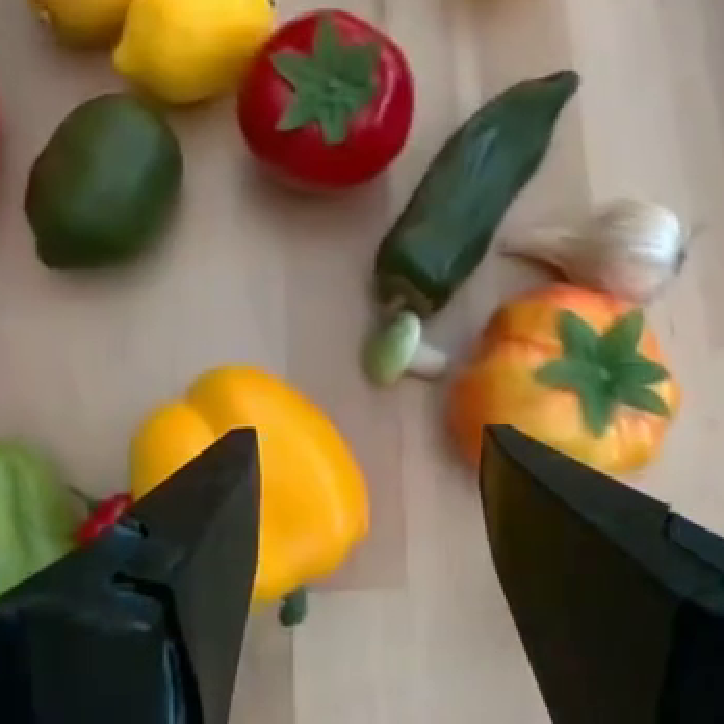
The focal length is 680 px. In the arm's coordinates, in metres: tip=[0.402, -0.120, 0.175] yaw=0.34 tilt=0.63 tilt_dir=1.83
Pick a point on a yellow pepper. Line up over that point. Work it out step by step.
Yellow pepper: at (308, 485)
Where the gripper would land: (307, 499)
Error right in the image: about 0.001 m
Error up in the image: about 0.004 m
Image right, in the arm's axes = (cos(yaw), sin(yaw)) = (cos(0.34), sin(0.34)) = (0.943, 0.333)
Image up, in the arm's axes = (-sin(yaw), cos(yaw)) = (-0.333, 0.943)
Move = error right * image right + error up * image up = 0.001 * (0.943, 0.333) + 0.004 * (-0.333, 0.943) = (0.000, 0.004) m
Goal = tip + move = (0.402, -0.120) + (0.000, 0.004) = (0.402, -0.116) m
Distance to move = sqrt(0.000^2 + 0.004^2) = 0.004 m
Lined up before moving (within 0.02 m)? 0.004 < 0.02, so yes
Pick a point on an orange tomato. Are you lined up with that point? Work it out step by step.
Orange tomato: at (562, 375)
Where the gripper would land: (307, 499)
Error right in the image: about 0.089 m
Error up in the image: about 0.042 m
Image right, in the arm's axes = (cos(yaw), sin(yaw)) = (cos(0.34), sin(0.34)) = (0.943, 0.333)
Image up, in the arm's axes = (-sin(yaw), cos(yaw)) = (-0.333, 0.943)
Move = error right * image right + error up * image up = 0.089 * (0.943, 0.333) + 0.042 * (-0.333, 0.943) = (0.070, 0.069) m
Goal = tip + move = (0.402, -0.120) + (0.070, 0.069) = (0.472, -0.051) m
Distance to move = sqrt(0.070^2 + 0.069^2) = 0.098 m
Lined up (within 0.02 m)? 0.098 >= 0.02, so no
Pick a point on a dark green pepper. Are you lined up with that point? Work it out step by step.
Dark green pepper: at (467, 184)
Where the gripper would land: (307, 499)
Error right in the image: about 0.069 m
Error up in the image: about 0.128 m
Image right, in the arm's axes = (cos(yaw), sin(yaw)) = (cos(0.34), sin(0.34)) = (0.943, 0.333)
Image up, in the arm's axes = (-sin(yaw), cos(yaw)) = (-0.333, 0.943)
Move = error right * image right + error up * image up = 0.069 * (0.943, 0.333) + 0.128 * (-0.333, 0.943) = (0.022, 0.144) m
Goal = tip + move = (0.402, -0.120) + (0.022, 0.144) = (0.424, 0.024) m
Distance to move = sqrt(0.022^2 + 0.144^2) = 0.146 m
Lined up (within 0.02 m)? 0.146 >= 0.02, so no
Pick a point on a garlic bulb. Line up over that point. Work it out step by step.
Garlic bulb: at (610, 246)
Where the gripper would land: (307, 499)
Error right in the image: about 0.126 m
Error up in the image: about 0.101 m
Image right, in the arm's axes = (cos(yaw), sin(yaw)) = (cos(0.34), sin(0.34)) = (0.943, 0.333)
Image up, in the arm's axes = (-sin(yaw), cos(yaw)) = (-0.333, 0.943)
Move = error right * image right + error up * image up = 0.126 * (0.943, 0.333) + 0.101 * (-0.333, 0.943) = (0.085, 0.137) m
Goal = tip + move = (0.402, -0.120) + (0.085, 0.137) = (0.487, 0.017) m
Distance to move = sqrt(0.085^2 + 0.137^2) = 0.161 m
Lined up before moving (within 0.02 m)? 0.161 >= 0.02, so no
